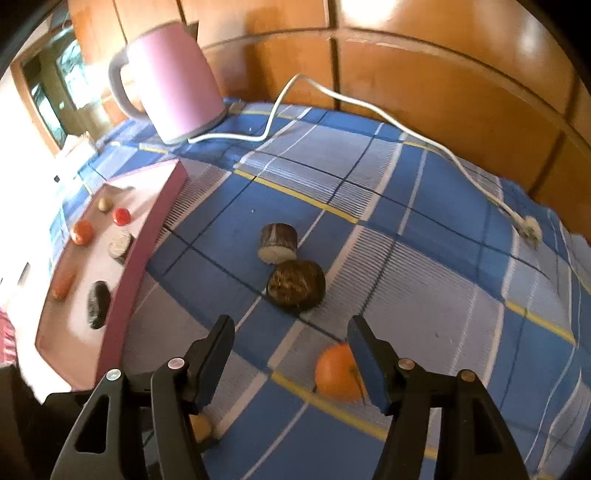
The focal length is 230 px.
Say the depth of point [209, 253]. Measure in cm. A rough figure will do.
21
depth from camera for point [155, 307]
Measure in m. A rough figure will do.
0.18
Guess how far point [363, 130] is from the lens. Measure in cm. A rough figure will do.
28
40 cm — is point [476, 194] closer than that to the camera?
yes
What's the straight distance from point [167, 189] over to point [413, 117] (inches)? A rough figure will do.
15
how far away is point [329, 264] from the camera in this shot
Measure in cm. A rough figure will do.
19
